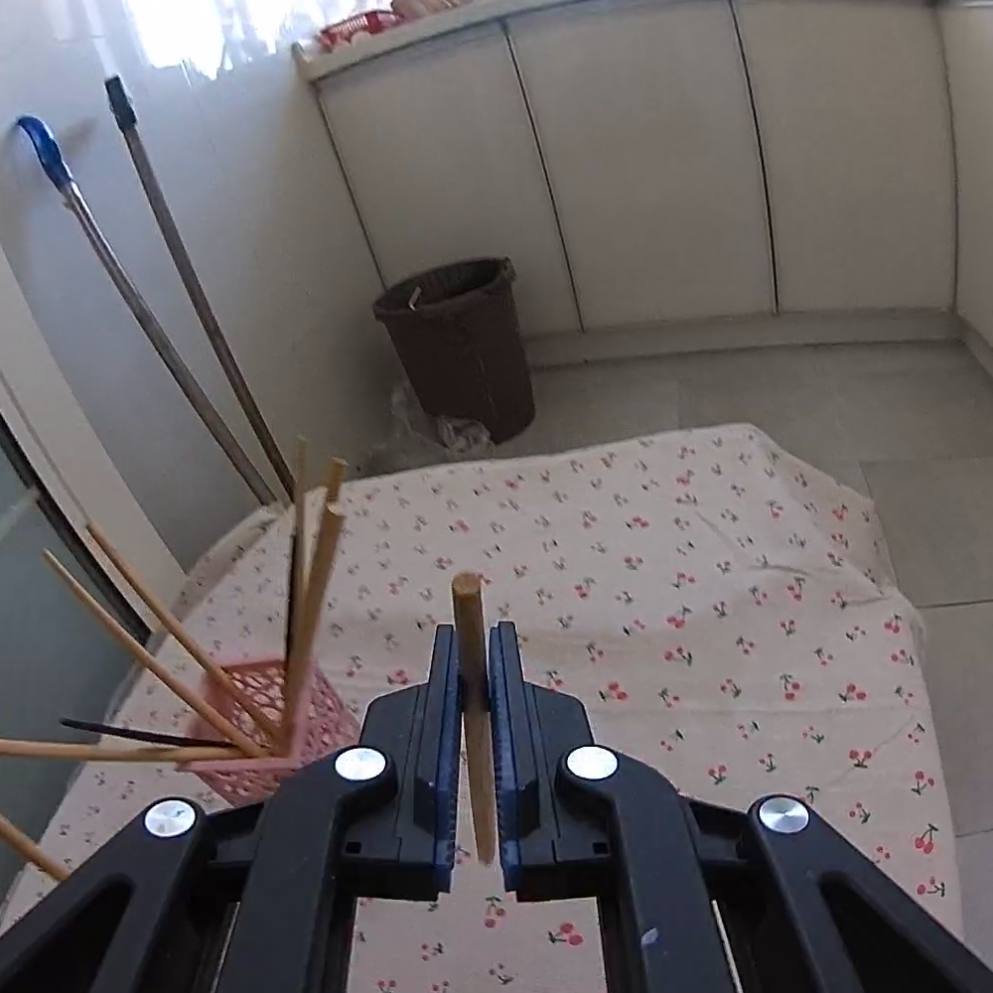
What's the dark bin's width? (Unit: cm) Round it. Approx. 21 cm.
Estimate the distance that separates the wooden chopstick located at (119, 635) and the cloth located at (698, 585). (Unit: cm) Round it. Approx. 37 cm.
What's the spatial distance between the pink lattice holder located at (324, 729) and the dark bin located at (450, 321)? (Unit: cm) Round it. Approx. 78 cm.
